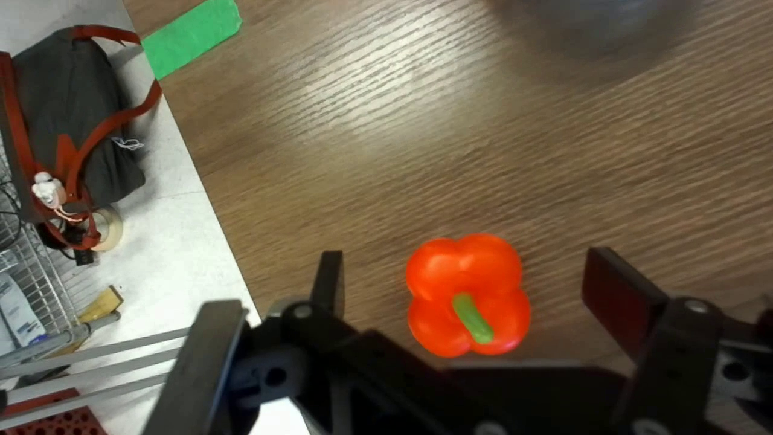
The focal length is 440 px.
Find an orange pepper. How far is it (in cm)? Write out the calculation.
Pixel: (471, 309)
Endpoints: (464, 237), (471, 350)
Apparent size = sqrt((471 - 464)^2 + (350 - 237)^2) = 113 px
True size ≈ 4.6 cm
Depth = focal length * true size / apparent size = 440 * 4.6 / 113 = 17.9 cm
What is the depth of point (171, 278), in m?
1.040
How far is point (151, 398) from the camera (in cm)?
109.4
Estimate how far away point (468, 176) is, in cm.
22.3
